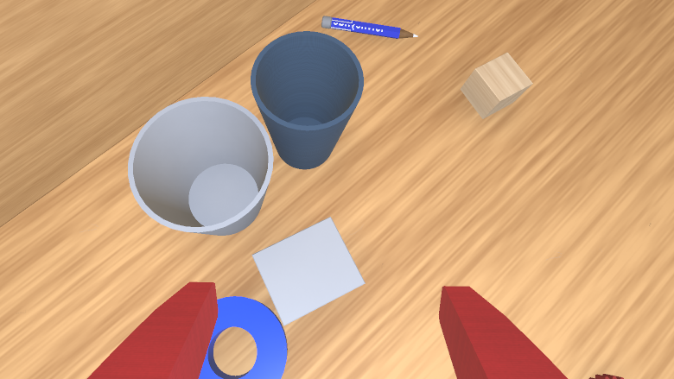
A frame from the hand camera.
**What's the straight-line gap from fingertip to the roll of tape at column 260, row 331?**
Close to 15.4 cm.

**What planar nudge makes the fingers point straight at the cup at column 306, row 94?**
Go 1.7 cm left and 2.9 cm up.

**At what distance from the camera does the pencil at column 365, row 28 appear?**
Roughly 36.7 cm from the viewpoint.

**Which way, and how far, should the hand shift sideways to be centered on the cup at column 201, row 167?**
9.6 cm left, approximately.

**Robot hand: nearer to the surface at column 469, row 71 or to the block at column 308, row 270?**
That's the block at column 308, row 270.

**Checking alignment with the block at column 495, row 85: does the arm go left or right?**
Right for the block at column 495, row 85.

**The block at column 495, row 85 — how far ahead of the fingertips along the approach axis?**
Around 21.8 cm to go.

**How far is the surface at column 480, row 222 beyond where the jaws currently end, along the gripper axis?**
Still 17.6 cm.

